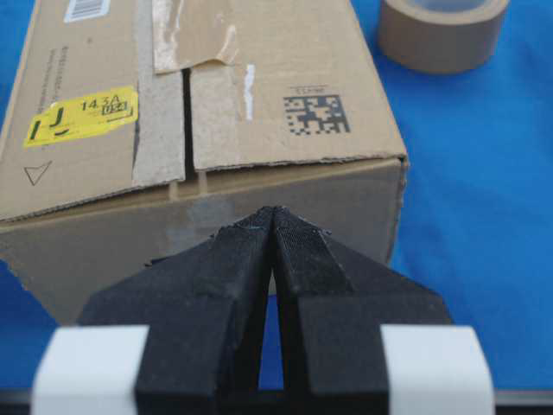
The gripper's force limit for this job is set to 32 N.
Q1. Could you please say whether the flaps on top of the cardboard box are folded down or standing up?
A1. The flaps are folded down over the top of the box.

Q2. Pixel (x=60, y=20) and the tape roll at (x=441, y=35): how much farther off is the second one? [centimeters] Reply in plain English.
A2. The difference in camera distance, the tape roll at (x=441, y=35) minus pixel (x=60, y=20), is 8.1 centimeters.

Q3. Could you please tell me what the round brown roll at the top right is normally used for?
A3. It is normally used for sealing packages or sticking things together.

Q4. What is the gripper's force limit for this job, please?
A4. 32 N

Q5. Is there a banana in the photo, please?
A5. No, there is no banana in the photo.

